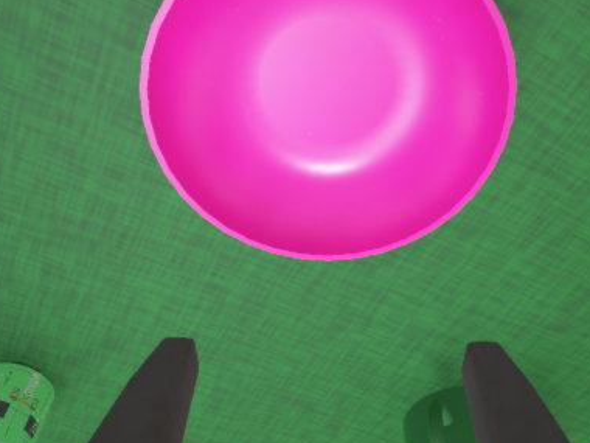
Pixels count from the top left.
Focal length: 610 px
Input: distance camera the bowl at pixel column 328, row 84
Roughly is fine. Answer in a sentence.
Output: The range from the camera to the bowl at pixel column 328, row 84 is 30 cm.
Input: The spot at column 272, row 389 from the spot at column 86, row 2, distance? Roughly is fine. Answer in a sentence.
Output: The distance from the spot at column 272, row 389 to the spot at column 86, row 2 is 28 cm.
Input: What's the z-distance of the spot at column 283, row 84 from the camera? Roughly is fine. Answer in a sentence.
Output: In camera coordinates, the spot at column 283, row 84 has a depth of 30 cm.
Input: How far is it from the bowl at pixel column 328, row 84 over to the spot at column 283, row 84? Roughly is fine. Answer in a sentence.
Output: distance from the bowl at pixel column 328, row 84 to the spot at column 283, row 84 is roughly 2 cm
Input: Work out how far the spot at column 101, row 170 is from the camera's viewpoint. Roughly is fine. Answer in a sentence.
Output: The estimated depth of the spot at column 101, row 170 from the camera is 34 cm.
